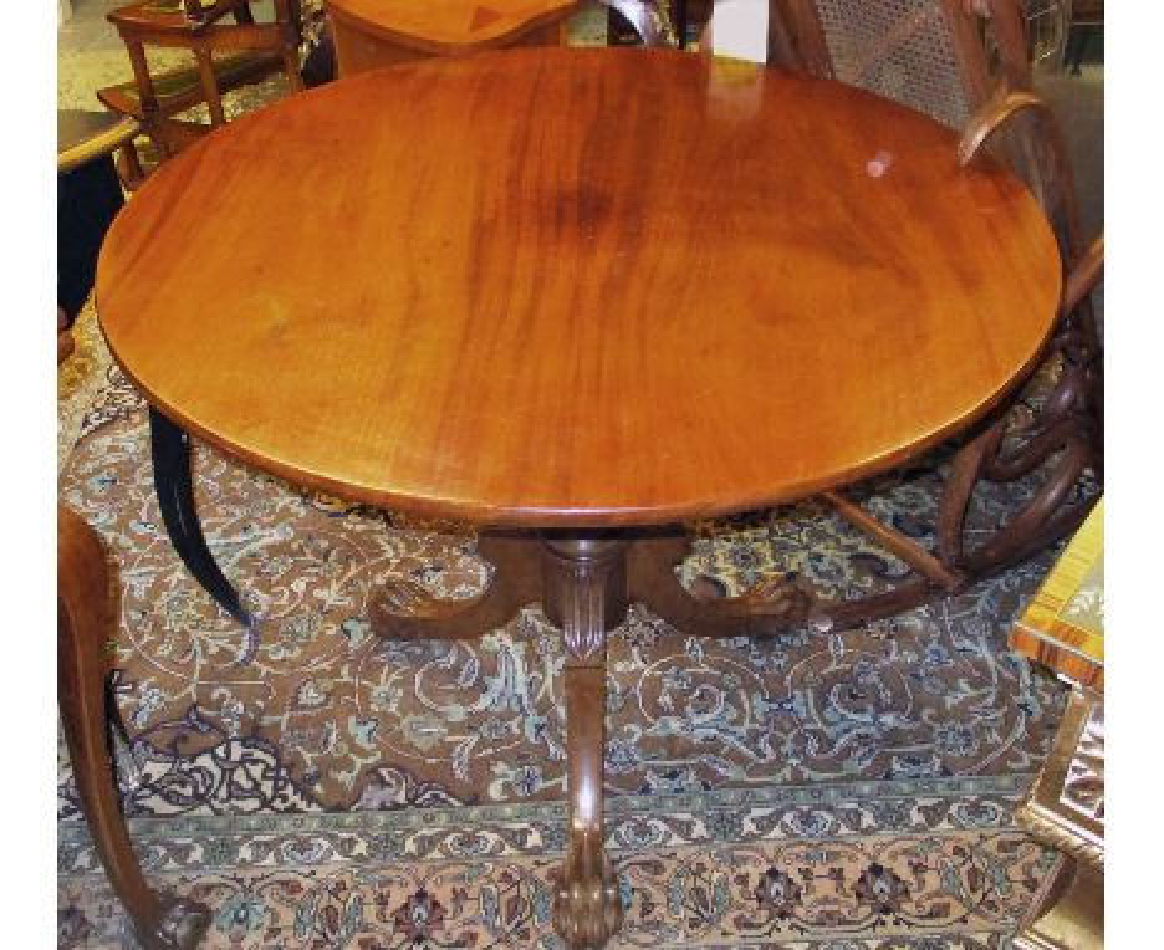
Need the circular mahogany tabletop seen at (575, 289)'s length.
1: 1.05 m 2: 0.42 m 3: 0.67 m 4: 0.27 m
1
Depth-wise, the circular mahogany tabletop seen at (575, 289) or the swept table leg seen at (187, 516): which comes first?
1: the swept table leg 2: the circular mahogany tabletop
2
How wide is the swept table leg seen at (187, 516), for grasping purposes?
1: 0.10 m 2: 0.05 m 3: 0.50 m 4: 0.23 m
2
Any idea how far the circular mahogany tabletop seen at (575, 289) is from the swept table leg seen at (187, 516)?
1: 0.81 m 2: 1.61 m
1
